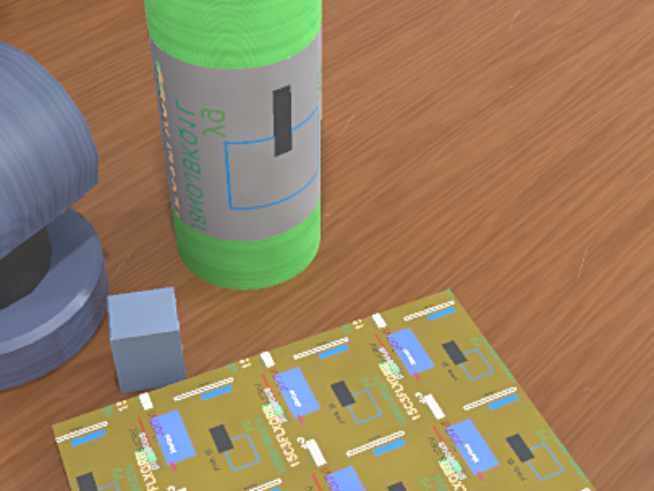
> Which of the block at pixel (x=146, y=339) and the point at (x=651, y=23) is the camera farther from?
The point at (x=651, y=23).
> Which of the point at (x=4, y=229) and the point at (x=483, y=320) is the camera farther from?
The point at (x=483, y=320).
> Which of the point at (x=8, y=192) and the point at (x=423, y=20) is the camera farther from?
The point at (x=423, y=20).
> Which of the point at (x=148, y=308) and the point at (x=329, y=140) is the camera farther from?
The point at (x=329, y=140).
